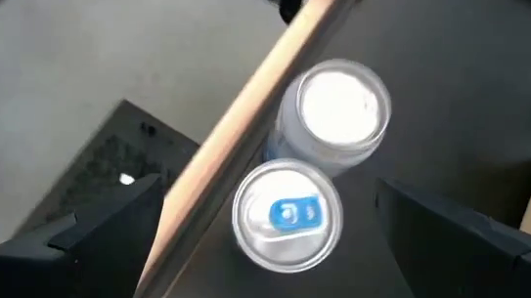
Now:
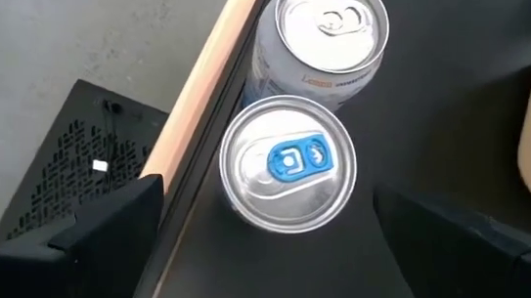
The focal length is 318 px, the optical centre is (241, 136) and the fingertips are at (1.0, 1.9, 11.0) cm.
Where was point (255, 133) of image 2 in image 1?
[265, 187]
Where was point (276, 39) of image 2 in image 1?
[294, 113]
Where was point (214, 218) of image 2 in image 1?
[220, 251]
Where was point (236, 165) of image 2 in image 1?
[246, 211]
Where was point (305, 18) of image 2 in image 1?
[323, 95]
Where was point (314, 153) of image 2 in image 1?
[308, 211]
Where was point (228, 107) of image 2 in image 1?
[248, 153]
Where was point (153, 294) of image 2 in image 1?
out of view
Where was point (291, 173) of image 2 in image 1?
[287, 224]
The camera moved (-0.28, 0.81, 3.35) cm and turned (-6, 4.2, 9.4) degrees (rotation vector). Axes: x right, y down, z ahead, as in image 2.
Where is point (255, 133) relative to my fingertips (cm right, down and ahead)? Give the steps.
Match in image 1: (265, 187)
Lens distortion: small
Without the rotation = (265, 187) rotated by (6, -4.2, -9.4) degrees = (247, 151)
Shift in y = 151 - 133 = 18 px
Pixels from centre = 151 - 136 = 15 px
Depth = (focal length * move down - pixels from centre * move ahead) / shift = (318 * 0.81 - 15 * 3.35) / 18 = (257.58 - 50.25) / 18 = 207.33 / 18 = 11.5 cm
Right of the camera = (x - centre x) * depth / focal length = (255 - 241) * 11.5 / 318 = 0.5 cm
Down from the camera = (y - centre y) * depth / focal length = (133 - 136) * 11.5 / 318 = -0.1 cm
From the fingertips = (right, down, depth) - fingertips = (0.5, -0.1, 11.5) - (1.0, 1.9, 11.0) = (-0.5, -2.0, 0.5) cm
Between the fingers? maybe
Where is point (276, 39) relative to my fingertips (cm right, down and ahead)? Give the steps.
Match in image 1: (294, 113)
Lens distortion: small
Without the rotation = (294, 113) rotated by (6, -4.2, -9.4) degrees = (264, 73)
Shift in y = 73 - 39 = 34 px
Pixels from centre = 73 - 136 = -63 px
Depth = (focal length * move down - pixels from centre * move ahead) / shift = (318 * 0.81 - (-63) * 3.35) / 34 = (257.58 - (-211.05)) / 34 = 468.63 / 34 = 13.8 cm
Right of the camera = (x - centre x) * depth / focal length = (276 - 241) * 13.8 / 318 = 1.5 cm
Down from the camera = (y - centre y) * depth / focal length = (39 - 136) * 13.8 / 318 = -4.2 cm
From the fingertips = (right, down, depth) - fingertips = (1.5, -4.2, 13.8) - (1.0, 1.9, 11.0) = (0.5, -6.1, 2.8) cm
Between the fingers? no
